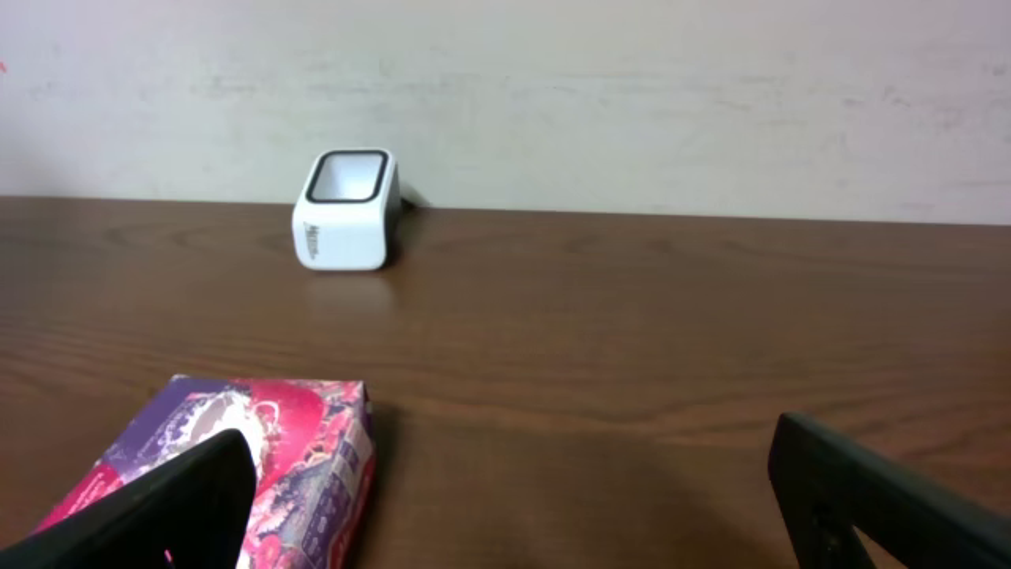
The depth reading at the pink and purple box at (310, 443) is 0.239m.
